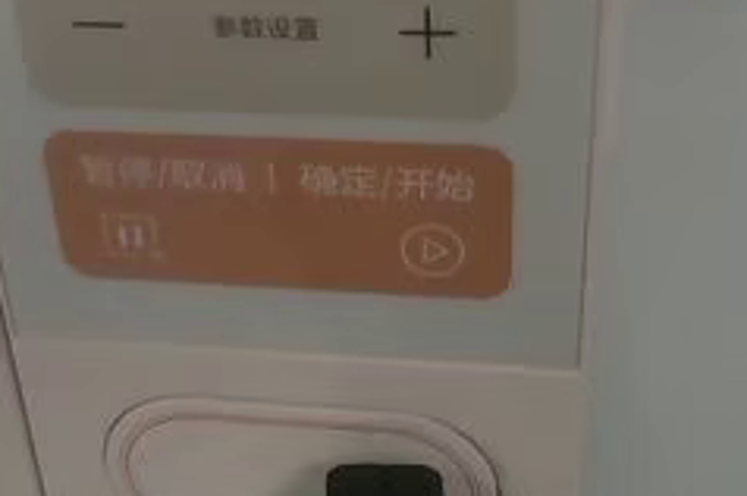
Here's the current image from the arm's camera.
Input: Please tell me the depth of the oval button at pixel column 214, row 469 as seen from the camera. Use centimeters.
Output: 17.9 cm
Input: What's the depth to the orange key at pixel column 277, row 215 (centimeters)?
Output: 15.5 cm
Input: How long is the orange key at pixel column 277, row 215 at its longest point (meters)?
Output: 0.058 m
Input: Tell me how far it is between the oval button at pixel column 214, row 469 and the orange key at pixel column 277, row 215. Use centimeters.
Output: 4.8 cm
